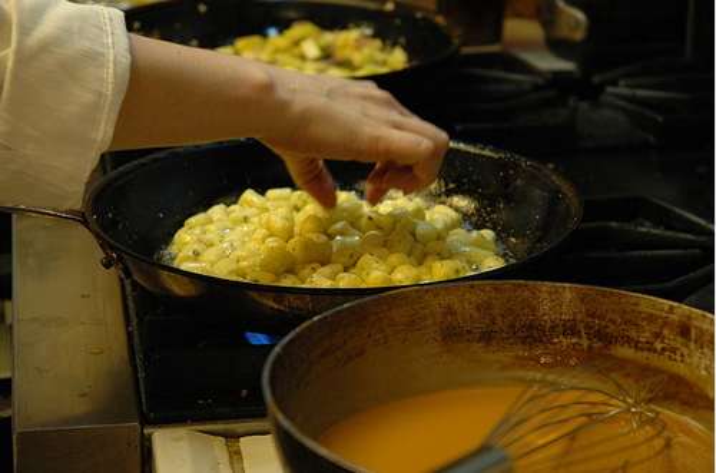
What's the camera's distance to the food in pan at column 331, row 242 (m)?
It's about 1.204 m away.

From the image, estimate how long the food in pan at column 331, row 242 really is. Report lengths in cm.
Best guess, 21.0 cm.

